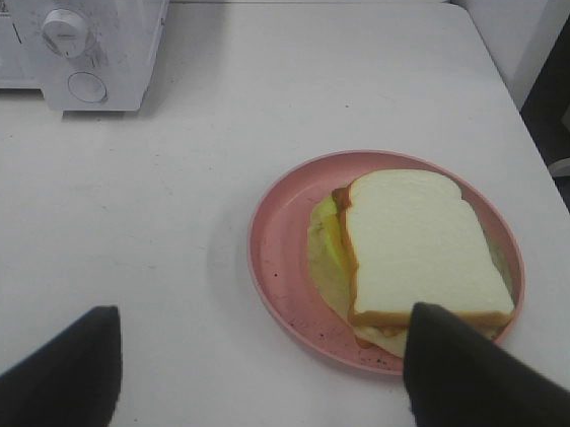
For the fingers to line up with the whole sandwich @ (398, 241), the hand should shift 10.1 centimeters right.
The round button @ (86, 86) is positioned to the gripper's left.
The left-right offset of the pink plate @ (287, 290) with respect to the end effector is 2.4 centimeters right.
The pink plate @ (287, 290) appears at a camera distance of 39.4 centimeters.
